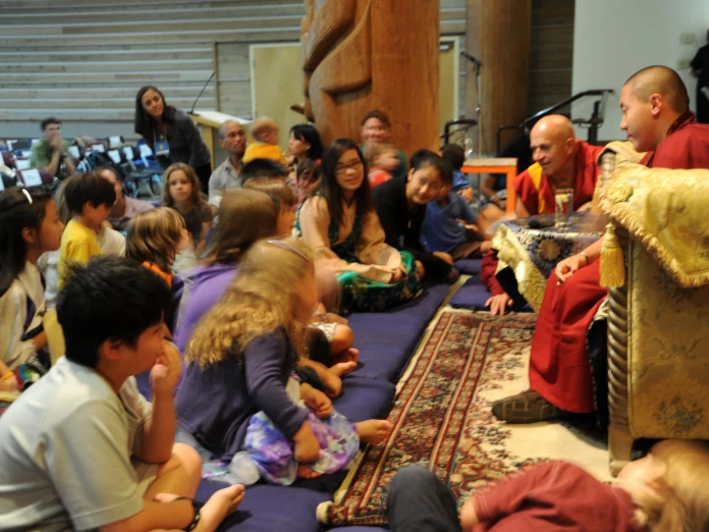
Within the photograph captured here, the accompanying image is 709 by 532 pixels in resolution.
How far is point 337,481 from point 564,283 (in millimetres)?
1072

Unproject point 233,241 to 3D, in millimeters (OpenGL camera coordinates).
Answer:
(-389, 80, -2433)

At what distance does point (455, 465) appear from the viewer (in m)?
2.39

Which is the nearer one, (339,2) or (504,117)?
(339,2)

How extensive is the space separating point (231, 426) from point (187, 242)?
1.37 metres

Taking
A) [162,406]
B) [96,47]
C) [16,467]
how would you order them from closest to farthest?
[16,467], [162,406], [96,47]

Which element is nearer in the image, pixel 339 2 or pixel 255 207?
pixel 255 207

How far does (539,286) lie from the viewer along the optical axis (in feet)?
11.2

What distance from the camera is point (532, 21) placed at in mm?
10483

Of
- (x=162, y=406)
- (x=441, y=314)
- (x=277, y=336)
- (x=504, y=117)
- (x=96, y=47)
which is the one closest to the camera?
(x=162, y=406)

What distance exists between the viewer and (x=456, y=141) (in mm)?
8581

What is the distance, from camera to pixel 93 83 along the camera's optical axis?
12168 mm

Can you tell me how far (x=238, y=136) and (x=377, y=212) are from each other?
1444 mm

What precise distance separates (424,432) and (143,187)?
766 cm

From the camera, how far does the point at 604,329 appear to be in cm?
248

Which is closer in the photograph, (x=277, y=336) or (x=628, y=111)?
(x=277, y=336)

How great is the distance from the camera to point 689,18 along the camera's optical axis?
7.82 meters

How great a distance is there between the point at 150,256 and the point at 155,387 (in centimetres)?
135

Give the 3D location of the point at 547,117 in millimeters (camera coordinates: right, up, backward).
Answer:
(939, 721, -3678)

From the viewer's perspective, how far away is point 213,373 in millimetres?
2132

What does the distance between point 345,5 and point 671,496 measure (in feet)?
13.0

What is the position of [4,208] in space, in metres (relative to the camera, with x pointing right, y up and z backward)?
(-1.21, 0.20, -2.61)

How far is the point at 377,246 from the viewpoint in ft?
13.6
